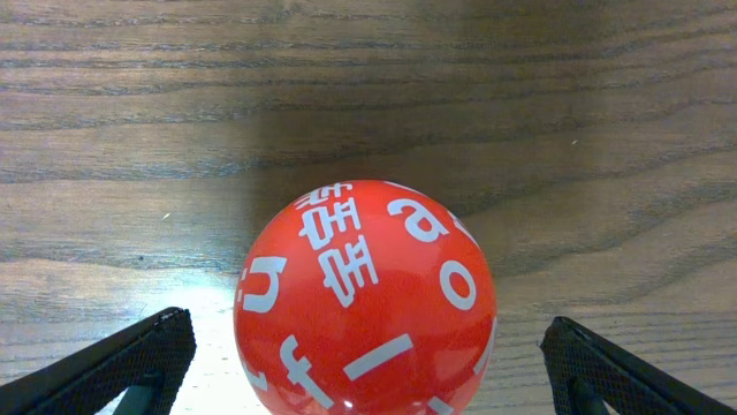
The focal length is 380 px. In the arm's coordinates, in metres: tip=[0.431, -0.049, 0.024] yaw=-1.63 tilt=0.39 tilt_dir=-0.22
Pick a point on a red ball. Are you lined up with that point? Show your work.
Red ball: at (364, 311)
Where the gripper would land: (364, 343)
Gap right in the picture ~ -0.002 m
Gap up in the picture ~ 0.017 m
Picture right, in the arm's axes = (cos(yaw), sin(yaw)) = (cos(-1.63), sin(-1.63)) = (-0.059, -0.998)
Picture up, in the arm's axes = (-sin(yaw), cos(yaw)) = (0.998, -0.059)
Move = gap right * picture right + gap up * picture up = -0.002 * (-0.059, -0.998) + 0.017 * (0.998, -0.059) = (0.017, 0.001) m
Goal = tip + move = (0.431, -0.049) + (0.017, 0.001) = (0.448, -0.048) m
Length of the move = sqrt(0.017**2 + 0.001**2) = 0.017 m
Lined up (within 0.02 m)? 0.017 < 0.02, so yes
